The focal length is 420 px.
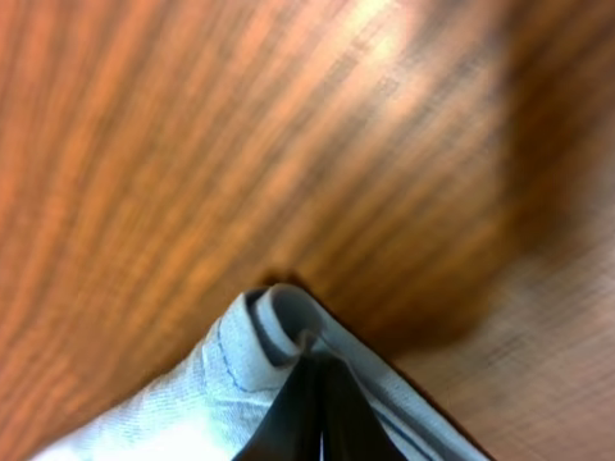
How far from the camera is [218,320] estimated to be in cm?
10.4

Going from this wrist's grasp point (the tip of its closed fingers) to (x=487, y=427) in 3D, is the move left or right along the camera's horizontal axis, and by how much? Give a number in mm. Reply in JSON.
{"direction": "right", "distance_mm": 37}

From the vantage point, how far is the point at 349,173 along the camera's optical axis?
0.249ft

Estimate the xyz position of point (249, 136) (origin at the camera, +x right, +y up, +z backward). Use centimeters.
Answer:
(-1.1, 1.8, -8.0)

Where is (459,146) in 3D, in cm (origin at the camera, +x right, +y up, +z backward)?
(2.5, 1.4, -6.7)

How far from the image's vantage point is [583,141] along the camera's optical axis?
60mm

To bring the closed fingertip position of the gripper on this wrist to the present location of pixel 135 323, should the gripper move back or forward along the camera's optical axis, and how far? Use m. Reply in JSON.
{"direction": "forward", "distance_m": 0.023}

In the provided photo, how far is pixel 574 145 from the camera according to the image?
0.061 metres

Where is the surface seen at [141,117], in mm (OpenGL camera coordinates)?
(-34, 24, -87)

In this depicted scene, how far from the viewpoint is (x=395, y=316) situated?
8.6 centimetres

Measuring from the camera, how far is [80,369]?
0.460 feet

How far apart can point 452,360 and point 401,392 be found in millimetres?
15

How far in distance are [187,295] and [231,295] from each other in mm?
13

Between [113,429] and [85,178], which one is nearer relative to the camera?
[85,178]

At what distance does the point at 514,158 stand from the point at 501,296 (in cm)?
2.6

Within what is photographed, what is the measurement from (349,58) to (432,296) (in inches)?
1.84

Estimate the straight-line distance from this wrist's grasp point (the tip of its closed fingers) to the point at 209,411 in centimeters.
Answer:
3.7

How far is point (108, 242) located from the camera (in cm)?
10.7

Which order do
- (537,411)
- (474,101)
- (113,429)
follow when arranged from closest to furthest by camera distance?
(474,101)
(537,411)
(113,429)

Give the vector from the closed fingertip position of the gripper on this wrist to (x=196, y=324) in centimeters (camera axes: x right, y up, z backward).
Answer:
(-3.2, 1.0, -1.4)

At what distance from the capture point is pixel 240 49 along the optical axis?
73 mm

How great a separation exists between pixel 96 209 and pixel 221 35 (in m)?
0.056

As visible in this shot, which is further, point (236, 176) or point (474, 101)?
point (236, 176)

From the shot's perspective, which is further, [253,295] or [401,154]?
[253,295]

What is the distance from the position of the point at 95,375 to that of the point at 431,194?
0.411 feet

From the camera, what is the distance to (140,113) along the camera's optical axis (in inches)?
3.40

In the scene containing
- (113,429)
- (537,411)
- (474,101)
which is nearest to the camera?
(474,101)
